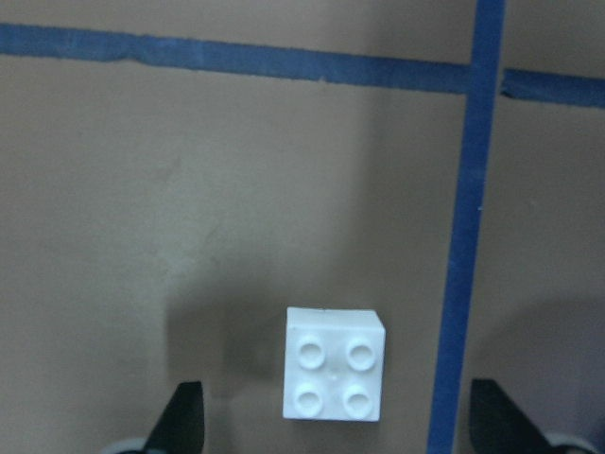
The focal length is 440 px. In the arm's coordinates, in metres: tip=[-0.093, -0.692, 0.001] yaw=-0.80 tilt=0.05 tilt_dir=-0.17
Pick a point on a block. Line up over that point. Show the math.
Block: pixel (335, 347)
Where the gripper would land: (338, 386)
Gap right in the image ≈ -0.003 m
Gap up in the image ≈ 0.020 m
Image right, in the arm's axes = (cos(yaw), sin(yaw)) = (cos(-0.80), sin(-0.80)) = (0.697, -0.717)
Image up, in the arm's axes = (-sin(yaw), cos(yaw)) = (0.717, 0.697)
Move = gap right × image right + gap up × image up = -0.003 × (0.697, -0.717) + 0.020 × (0.717, 0.697) = (0.012, 0.016) m
New position = tip + move = (-0.093, -0.692) + (0.012, 0.016) = (-0.081, -0.676) m
Length of the move = √(0.012² + 0.016²) = 0.02000 m
Lined up already (within 0.02 m)? 0.02000 ≥ 0.02, so no
